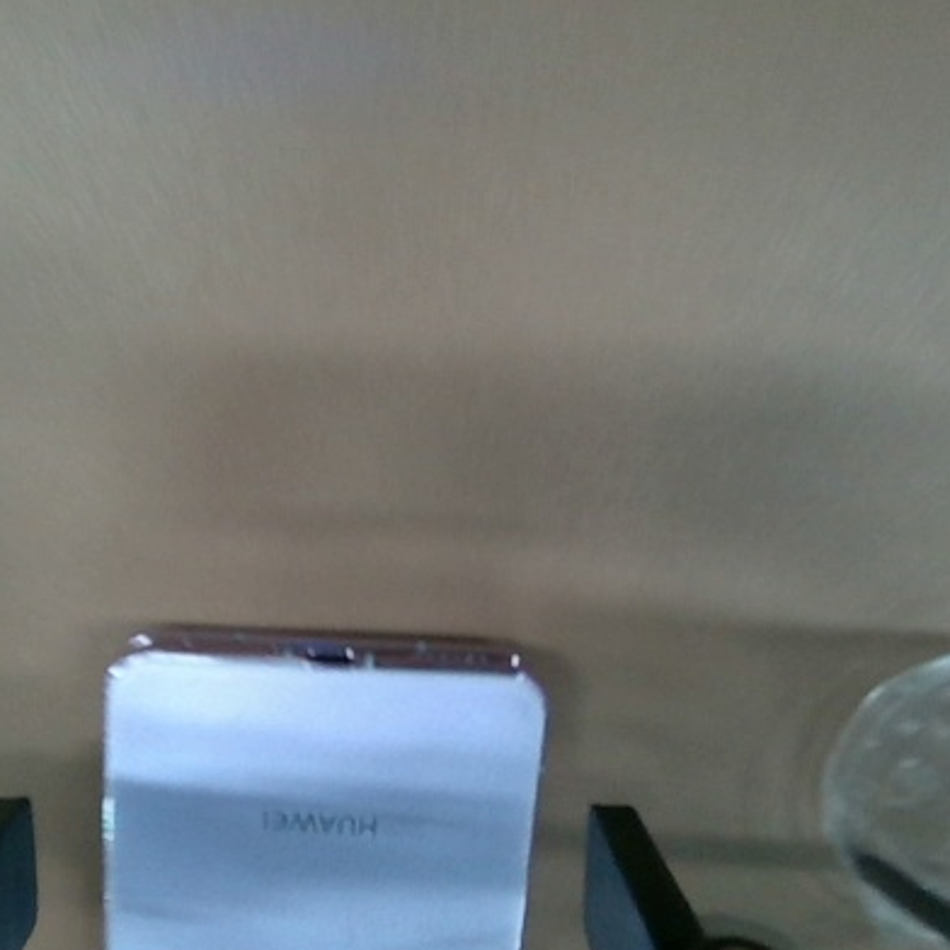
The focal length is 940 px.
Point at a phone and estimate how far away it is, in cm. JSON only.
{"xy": [318, 808], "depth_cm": 16.6}
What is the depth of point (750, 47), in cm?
15.2
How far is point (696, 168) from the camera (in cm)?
15.5
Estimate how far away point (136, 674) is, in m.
0.163
